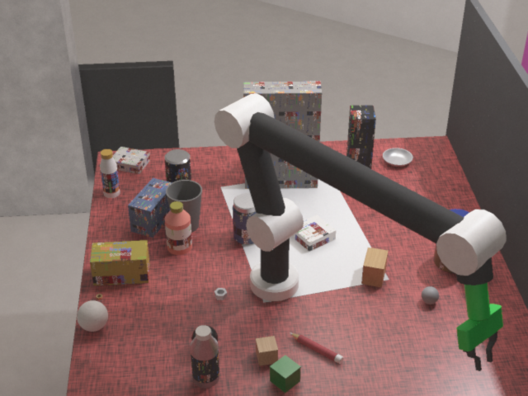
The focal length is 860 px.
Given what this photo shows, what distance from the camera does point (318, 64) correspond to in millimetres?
4685

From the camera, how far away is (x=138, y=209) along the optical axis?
82.99 inches

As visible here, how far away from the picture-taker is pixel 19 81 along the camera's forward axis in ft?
10.634

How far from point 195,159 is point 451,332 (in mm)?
901

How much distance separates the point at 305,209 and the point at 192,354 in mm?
643

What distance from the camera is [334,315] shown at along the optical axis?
6.320ft

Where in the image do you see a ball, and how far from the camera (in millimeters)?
[430,295], 1930 millimeters

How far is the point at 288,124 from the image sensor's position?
2.186m

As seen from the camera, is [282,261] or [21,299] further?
[21,299]

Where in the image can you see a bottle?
(205, 358)

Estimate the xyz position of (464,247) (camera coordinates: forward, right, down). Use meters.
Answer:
(1.504, 0.351, 0.087)

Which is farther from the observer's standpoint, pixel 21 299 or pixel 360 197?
pixel 21 299

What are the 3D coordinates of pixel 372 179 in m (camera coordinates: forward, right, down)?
(1.627, 0.205, -0.035)

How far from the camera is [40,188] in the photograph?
11.621ft

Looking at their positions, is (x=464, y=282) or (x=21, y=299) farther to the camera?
(x=21, y=299)

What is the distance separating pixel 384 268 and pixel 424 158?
56.0cm

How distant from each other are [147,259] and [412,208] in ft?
2.291

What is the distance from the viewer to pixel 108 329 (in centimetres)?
189.2

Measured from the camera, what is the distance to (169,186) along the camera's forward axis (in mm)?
2131
